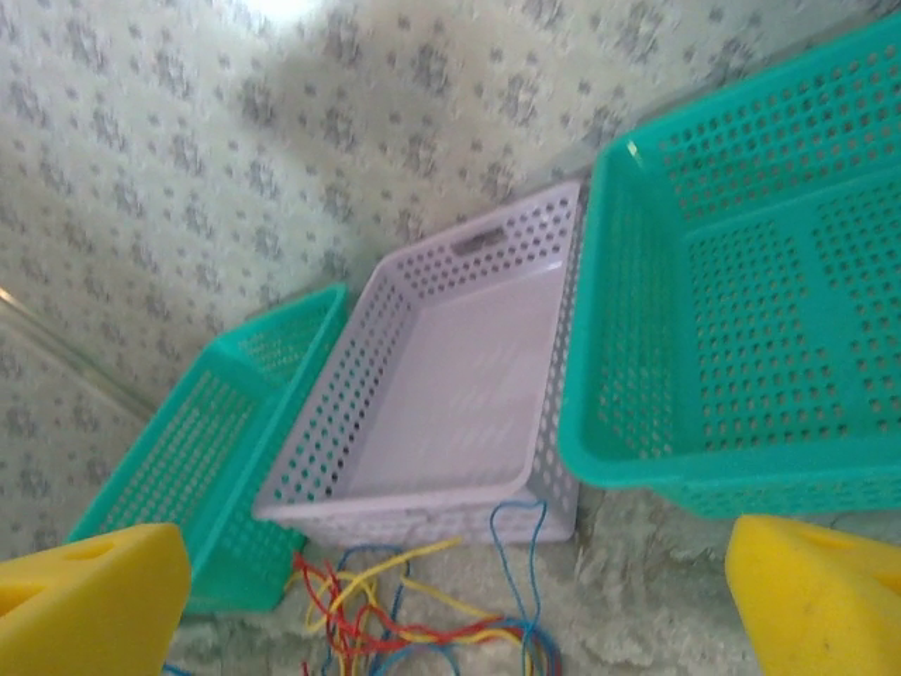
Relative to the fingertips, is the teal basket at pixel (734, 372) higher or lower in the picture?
Higher
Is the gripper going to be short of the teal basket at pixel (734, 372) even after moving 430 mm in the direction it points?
No
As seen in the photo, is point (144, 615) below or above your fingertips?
Below
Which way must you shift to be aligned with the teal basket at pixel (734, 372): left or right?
Right
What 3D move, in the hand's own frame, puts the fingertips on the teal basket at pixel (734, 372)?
Right 192 mm, then down 108 mm, then forward 257 mm
